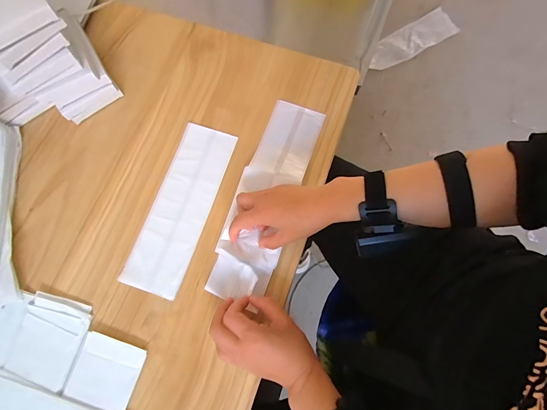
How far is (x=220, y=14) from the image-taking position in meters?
0.715

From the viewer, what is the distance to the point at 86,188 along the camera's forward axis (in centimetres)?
44.0

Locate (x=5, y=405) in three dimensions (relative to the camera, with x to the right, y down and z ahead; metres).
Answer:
(-0.331, 0.248, 0.352)

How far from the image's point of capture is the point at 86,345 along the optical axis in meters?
0.371

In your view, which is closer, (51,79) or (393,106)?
(51,79)

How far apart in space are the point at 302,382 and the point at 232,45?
1.607 ft

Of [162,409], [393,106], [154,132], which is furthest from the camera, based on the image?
[393,106]

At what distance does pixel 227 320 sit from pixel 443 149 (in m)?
1.009

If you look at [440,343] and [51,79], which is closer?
[440,343]

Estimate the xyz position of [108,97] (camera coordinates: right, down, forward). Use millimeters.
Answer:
(-255, -165, 452)

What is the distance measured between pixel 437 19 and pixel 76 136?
1.331 metres

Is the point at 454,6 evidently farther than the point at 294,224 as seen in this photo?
Yes

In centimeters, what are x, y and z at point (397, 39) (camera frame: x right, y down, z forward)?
(46.4, -62.3, 116.6)

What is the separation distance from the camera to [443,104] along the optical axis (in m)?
1.131

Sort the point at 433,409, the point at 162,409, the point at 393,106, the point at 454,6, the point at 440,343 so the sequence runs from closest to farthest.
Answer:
the point at 433,409 < the point at 440,343 < the point at 162,409 < the point at 393,106 < the point at 454,6

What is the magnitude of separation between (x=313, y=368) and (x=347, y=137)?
85.3 cm

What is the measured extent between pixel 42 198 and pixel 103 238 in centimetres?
11.5

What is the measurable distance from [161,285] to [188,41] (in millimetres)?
400

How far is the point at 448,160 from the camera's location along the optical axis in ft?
1.012

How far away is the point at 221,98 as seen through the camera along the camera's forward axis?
0.478 metres

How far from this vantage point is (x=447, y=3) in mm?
1274

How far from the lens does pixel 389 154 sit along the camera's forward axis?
3.390 feet

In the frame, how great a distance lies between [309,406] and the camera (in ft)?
0.994
